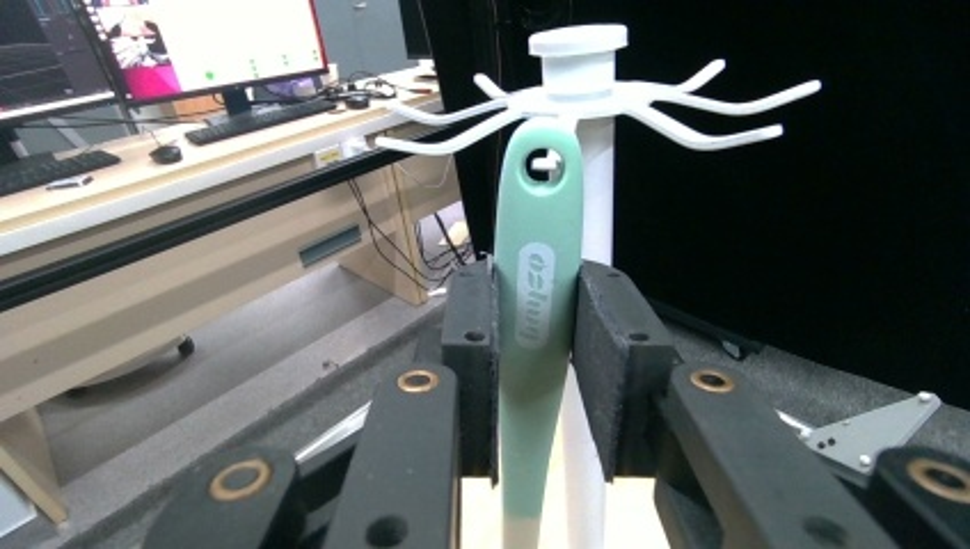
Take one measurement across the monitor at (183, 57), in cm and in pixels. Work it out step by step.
Actual size ≈ 61.9 cm
Edges: (104, 57), (326, 57)
Size in pixels = 326 - 104 = 222 px
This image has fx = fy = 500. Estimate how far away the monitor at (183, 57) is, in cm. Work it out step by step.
Depth = focal length · actual size / size in pixels = 500 · 61.9 / 222 = 139.4 cm
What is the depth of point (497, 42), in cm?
128.5
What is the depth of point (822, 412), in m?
1.211
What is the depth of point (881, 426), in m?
0.318
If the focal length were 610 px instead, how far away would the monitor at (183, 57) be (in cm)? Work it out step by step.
Depth = focal length · actual size / size in pixels = 610 · 61.9 / 222 = 170.1 cm
